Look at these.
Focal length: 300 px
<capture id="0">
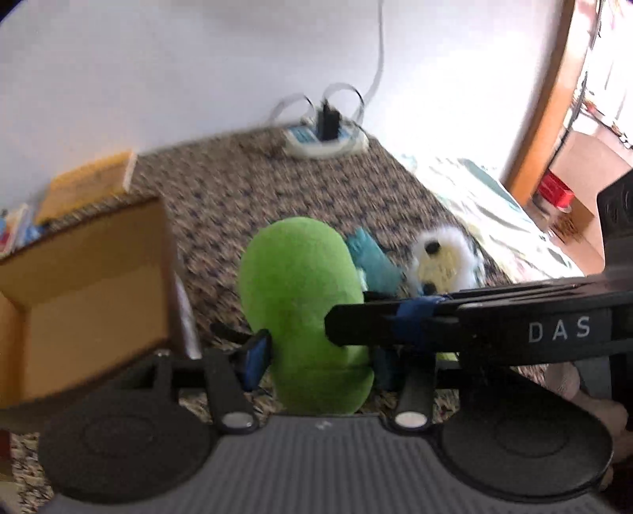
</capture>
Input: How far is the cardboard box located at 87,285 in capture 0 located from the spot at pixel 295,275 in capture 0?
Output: 14.7 inches
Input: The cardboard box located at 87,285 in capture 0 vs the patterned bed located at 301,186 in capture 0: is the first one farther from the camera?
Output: no
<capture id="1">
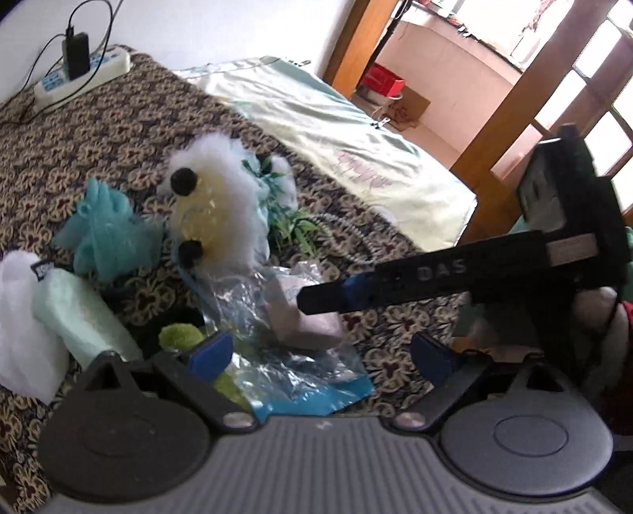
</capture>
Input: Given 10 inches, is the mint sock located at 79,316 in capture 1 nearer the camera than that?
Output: yes
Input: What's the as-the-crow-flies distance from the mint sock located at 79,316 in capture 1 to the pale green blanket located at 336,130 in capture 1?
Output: 23.8 inches
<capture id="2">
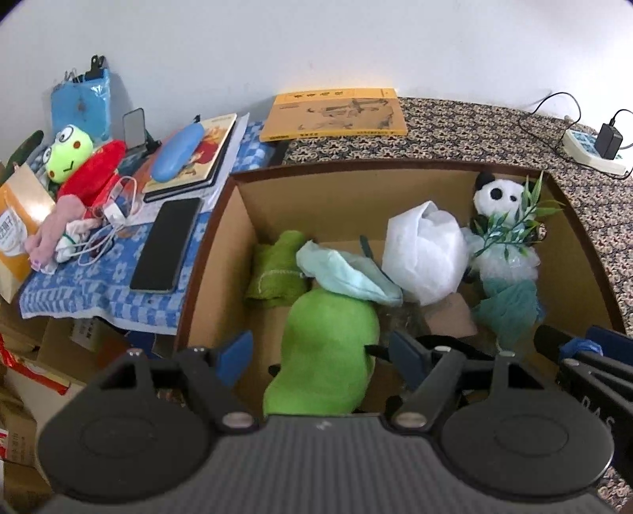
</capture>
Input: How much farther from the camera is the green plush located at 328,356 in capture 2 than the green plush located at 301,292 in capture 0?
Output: 1.3 inches
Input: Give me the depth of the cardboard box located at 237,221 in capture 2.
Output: 10.4 inches
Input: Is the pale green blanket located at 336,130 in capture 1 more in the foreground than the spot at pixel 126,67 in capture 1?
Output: no
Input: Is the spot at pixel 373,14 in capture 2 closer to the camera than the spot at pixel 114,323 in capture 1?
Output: no
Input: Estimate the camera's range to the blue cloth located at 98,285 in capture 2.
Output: 13.6 inches
